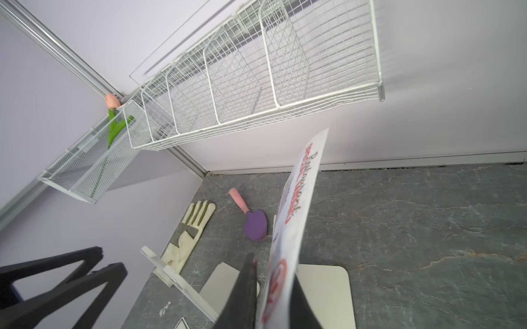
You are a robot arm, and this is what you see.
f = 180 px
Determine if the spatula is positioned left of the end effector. yes
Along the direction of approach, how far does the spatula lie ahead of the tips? approx. 312 millimeters
